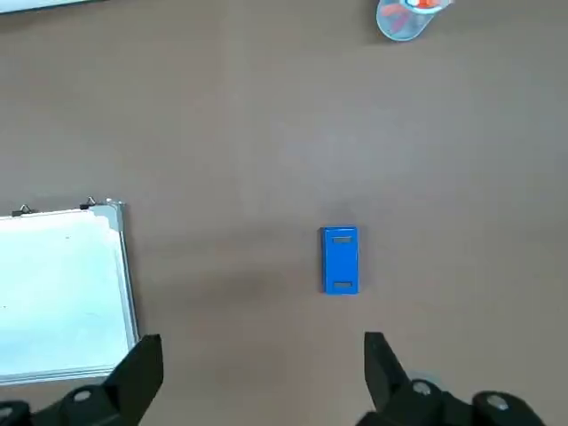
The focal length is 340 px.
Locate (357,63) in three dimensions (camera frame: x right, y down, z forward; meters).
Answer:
(0.115, -0.240, 0.544)

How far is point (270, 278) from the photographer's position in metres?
0.58

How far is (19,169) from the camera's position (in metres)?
0.58

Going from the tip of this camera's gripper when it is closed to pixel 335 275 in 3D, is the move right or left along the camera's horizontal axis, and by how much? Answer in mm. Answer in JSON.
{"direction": "right", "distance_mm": 89}

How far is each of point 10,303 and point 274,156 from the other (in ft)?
1.73

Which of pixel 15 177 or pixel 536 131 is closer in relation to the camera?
pixel 536 131

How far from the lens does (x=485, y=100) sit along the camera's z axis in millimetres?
541

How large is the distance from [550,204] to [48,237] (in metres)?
0.84

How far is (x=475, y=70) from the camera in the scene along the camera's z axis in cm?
53.8

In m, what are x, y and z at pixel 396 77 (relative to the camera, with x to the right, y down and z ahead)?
(0.177, -0.218, 0.544)

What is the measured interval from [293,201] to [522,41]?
435 millimetres

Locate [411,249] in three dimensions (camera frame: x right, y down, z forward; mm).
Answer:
(208, 58, 566)

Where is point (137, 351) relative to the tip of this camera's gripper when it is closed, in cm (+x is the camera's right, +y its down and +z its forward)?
(-4.5, -0.5, -3.1)

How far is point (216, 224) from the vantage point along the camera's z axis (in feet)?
1.89

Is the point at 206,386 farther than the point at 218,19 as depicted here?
Yes

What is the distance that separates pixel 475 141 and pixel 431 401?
1.819ft

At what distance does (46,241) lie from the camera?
0.58 m

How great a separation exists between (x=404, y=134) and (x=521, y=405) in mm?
512

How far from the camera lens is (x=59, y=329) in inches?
23.52

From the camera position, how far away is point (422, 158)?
553 millimetres

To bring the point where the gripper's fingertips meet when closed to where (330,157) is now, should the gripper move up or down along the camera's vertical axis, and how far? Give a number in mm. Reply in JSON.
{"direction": "up", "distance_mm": 147}

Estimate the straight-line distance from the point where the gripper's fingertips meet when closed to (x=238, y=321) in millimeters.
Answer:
457

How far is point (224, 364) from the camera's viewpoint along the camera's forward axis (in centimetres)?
59.5

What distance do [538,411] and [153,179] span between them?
2.485 ft

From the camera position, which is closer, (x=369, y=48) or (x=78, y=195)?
(x=369, y=48)
